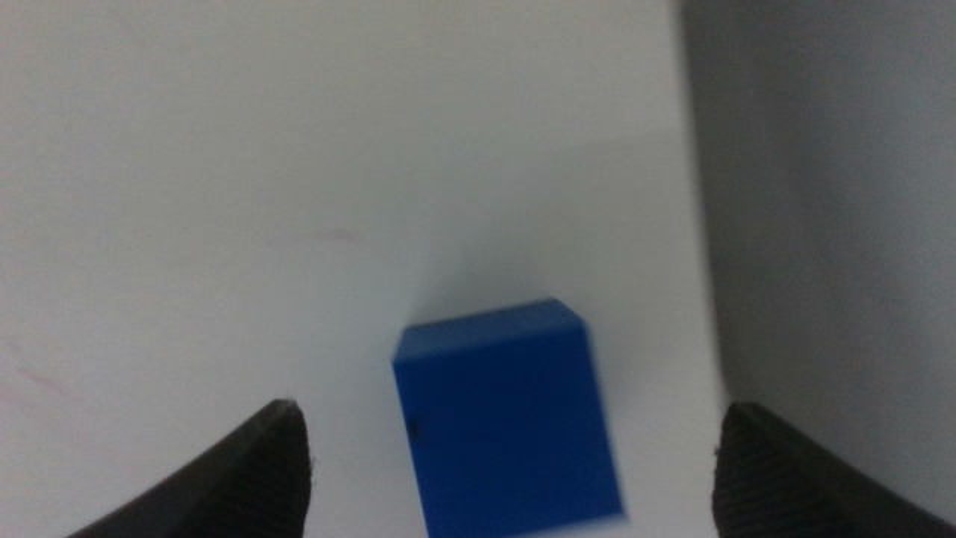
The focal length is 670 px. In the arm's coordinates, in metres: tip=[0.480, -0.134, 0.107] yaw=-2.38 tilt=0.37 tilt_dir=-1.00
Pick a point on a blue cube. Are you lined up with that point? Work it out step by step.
Blue cube: pixel (496, 380)
Where the gripper would land: (489, 408)
Offset right in the image ≈ 0.002 m
Offset up in the image ≈ 0.006 m
Image right, in the arm's axes = (cos(yaw), sin(yaw)) = (cos(-2.38), sin(-2.38)) = (-0.724, -0.690)
Image up, in the arm's axes = (-sin(yaw), cos(yaw)) = (0.690, -0.724)
Move = offset right × image right + offset up × image up = 0.002 × (-0.724, -0.690) + 0.006 × (0.690, -0.724) = (0.003, -0.006) m
New position = tip + move = (0.480, -0.134) + (0.003, -0.006) = (0.483, -0.140) m
Length of the move = √(0.003² + (-0.006)²) = 0.007 m
Lined up (within 0.02 m)? 0.007 < 0.02, so yes
